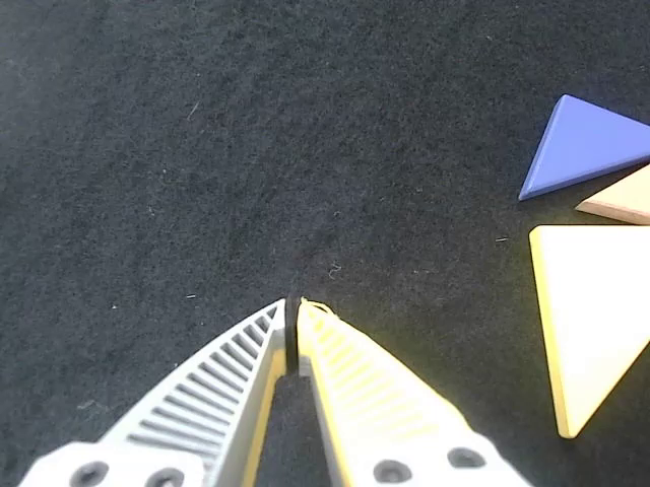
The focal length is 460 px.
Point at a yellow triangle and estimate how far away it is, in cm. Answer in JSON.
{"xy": [589, 316], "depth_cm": 14.3}
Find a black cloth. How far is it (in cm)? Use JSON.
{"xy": [204, 152], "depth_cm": 17.6}
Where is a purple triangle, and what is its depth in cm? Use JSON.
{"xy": [589, 142], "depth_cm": 16.6}
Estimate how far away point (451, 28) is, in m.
0.195
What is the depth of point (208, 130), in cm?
17.9
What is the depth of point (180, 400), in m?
0.091
